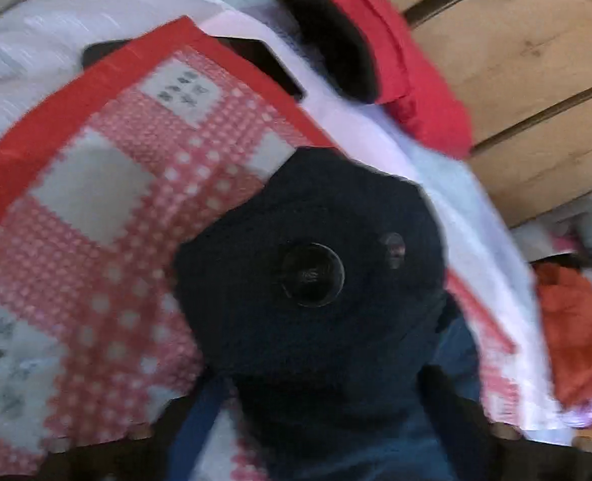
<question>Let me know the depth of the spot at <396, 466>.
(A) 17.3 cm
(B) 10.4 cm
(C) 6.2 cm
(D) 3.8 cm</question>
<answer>B</answer>
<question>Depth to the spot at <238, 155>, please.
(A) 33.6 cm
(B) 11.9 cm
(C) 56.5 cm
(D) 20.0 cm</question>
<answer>D</answer>
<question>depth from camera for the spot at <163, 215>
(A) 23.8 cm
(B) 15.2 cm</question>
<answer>B</answer>
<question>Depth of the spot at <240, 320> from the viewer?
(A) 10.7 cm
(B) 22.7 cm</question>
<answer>A</answer>
